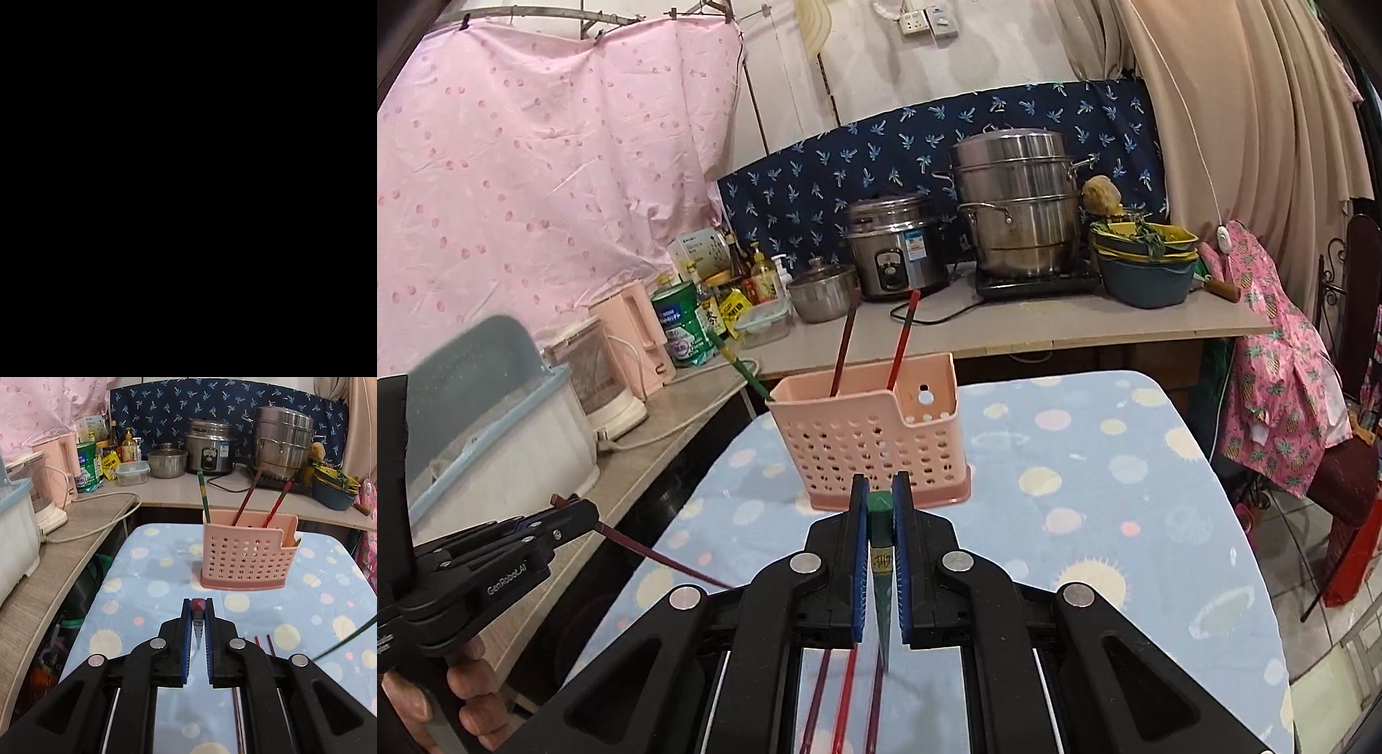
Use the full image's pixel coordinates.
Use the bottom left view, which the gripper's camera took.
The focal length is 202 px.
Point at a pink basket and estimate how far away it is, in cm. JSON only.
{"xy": [246, 555], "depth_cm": 35.6}
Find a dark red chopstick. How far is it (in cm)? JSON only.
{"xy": [197, 605], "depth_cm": 11.3}
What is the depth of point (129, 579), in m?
0.421
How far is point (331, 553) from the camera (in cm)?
51.4
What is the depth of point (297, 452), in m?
0.695
